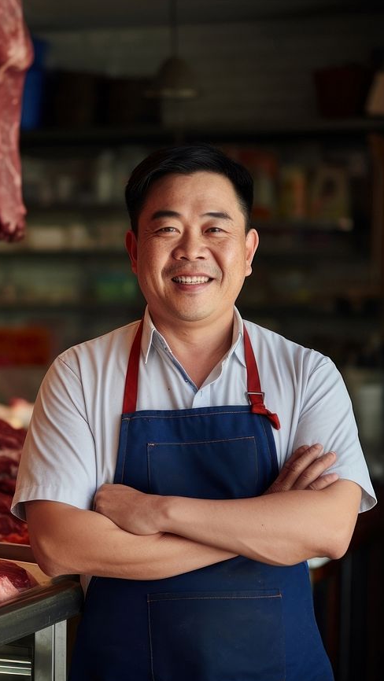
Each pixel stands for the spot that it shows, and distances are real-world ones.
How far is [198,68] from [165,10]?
427 millimetres

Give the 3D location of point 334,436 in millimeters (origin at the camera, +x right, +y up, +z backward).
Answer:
(267, -179, -1859)

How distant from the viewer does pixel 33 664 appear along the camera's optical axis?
1.93 meters

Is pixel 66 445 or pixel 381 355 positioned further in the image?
pixel 381 355

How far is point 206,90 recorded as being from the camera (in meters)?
6.61

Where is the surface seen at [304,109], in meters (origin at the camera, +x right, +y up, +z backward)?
(0.73, 1.51, -6.46)

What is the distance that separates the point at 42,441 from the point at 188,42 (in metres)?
5.30

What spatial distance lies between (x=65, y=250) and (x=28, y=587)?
4.73m

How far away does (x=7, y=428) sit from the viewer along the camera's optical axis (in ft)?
10.3

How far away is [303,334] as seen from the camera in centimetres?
631

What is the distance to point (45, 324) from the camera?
6.81 m

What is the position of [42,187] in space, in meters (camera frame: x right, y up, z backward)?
(-1.00, 1.02, -6.59)

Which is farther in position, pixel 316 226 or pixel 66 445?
pixel 316 226

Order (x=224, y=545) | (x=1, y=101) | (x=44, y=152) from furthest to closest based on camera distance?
(x=44, y=152) > (x=1, y=101) > (x=224, y=545)

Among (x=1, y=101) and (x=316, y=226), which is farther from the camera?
(x=316, y=226)

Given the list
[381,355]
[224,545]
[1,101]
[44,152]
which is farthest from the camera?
[44,152]

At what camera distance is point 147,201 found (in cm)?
190

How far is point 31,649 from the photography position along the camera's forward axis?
1927 millimetres

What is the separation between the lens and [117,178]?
21.3 feet

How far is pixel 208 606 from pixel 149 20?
5516 millimetres

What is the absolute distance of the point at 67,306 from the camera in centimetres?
671

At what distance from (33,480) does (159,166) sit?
2.07 ft

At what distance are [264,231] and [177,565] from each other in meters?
4.60
